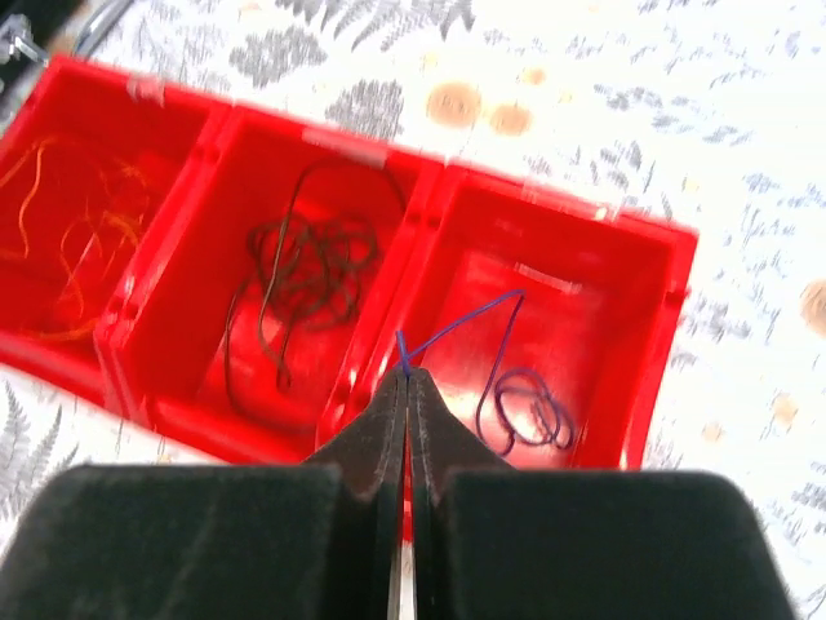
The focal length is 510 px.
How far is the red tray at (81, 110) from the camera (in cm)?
28.7
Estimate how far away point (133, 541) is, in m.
0.031
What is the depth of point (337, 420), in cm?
21.7
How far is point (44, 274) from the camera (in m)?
0.304
